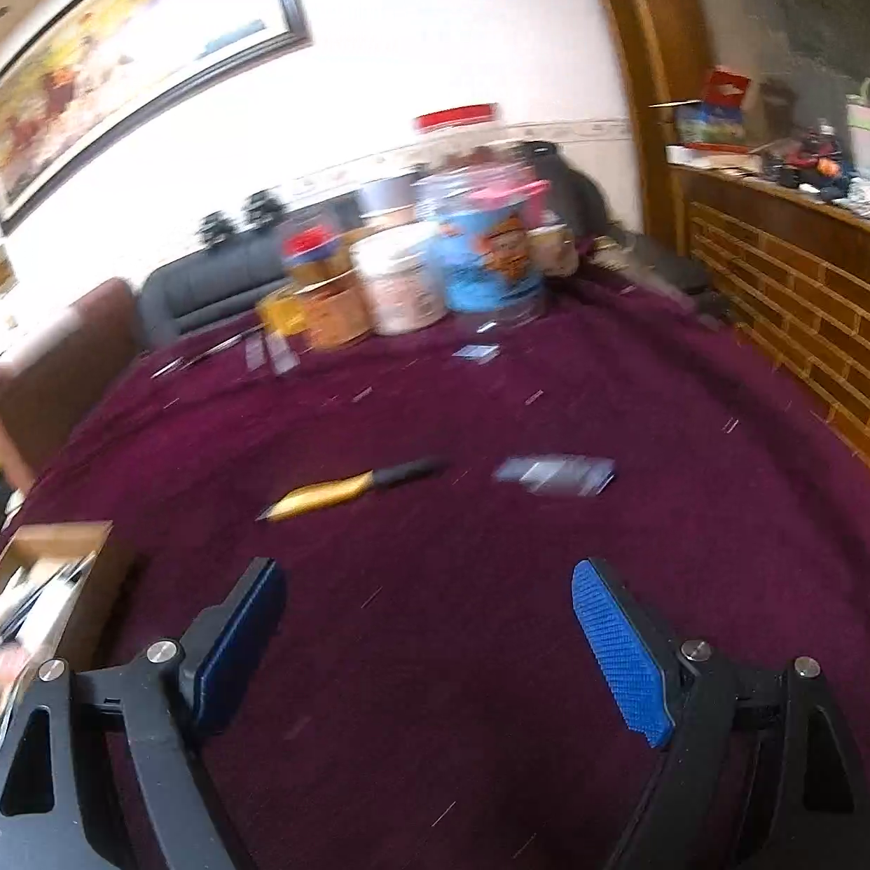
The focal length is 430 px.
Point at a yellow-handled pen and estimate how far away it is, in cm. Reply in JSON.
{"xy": [315, 496], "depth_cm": 27.9}
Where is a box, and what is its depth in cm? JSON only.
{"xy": [82, 623], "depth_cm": 20.8}
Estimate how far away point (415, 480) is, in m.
0.281
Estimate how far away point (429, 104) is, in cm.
120.7
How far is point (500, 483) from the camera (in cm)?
26.0
